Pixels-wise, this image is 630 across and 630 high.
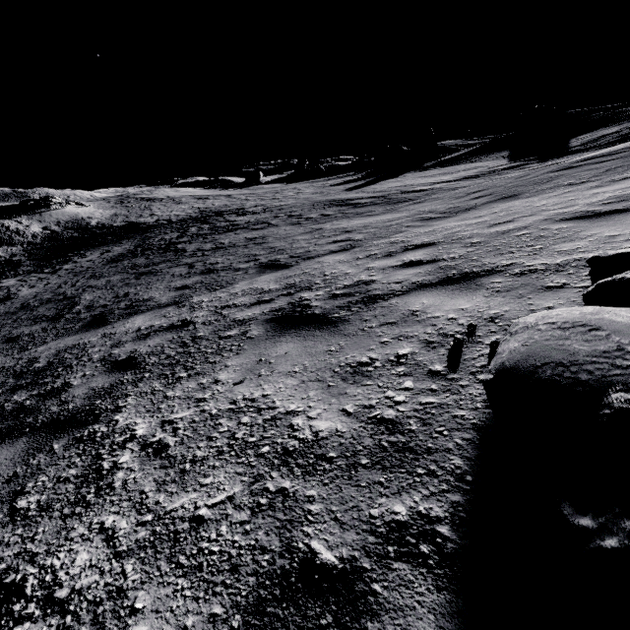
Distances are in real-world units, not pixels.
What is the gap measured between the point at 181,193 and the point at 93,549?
5862cm

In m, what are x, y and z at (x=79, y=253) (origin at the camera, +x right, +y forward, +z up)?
(-16.70, 22.31, 4.36)

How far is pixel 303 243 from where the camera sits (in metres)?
9.37

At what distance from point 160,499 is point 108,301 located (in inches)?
339

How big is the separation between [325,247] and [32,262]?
84.7 feet

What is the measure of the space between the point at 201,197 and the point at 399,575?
48424 millimetres

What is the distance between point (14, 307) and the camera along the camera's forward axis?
10.9 m

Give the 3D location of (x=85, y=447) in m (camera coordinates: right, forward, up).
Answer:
(-1.83, 2.51, -1.06)

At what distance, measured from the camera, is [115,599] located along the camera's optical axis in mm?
1247

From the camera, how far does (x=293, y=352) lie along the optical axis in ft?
9.64

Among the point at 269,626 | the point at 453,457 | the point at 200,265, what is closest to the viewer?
the point at 269,626

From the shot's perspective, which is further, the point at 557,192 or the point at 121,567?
the point at 557,192

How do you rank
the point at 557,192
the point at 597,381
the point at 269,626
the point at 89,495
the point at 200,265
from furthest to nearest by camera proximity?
the point at 200,265, the point at 557,192, the point at 89,495, the point at 597,381, the point at 269,626

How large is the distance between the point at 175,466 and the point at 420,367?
1.65 m

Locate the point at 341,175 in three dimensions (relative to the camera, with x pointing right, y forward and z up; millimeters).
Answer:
(5023, 60656, 26821)

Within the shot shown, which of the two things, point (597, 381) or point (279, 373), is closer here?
point (597, 381)

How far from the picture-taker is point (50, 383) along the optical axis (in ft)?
14.4

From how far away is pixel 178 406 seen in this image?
2670 millimetres

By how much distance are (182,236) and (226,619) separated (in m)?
19.3

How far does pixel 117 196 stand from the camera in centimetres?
5075

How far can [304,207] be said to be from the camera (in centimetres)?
1975

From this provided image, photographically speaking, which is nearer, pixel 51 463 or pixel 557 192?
pixel 51 463

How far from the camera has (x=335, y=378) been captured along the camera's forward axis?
228 cm
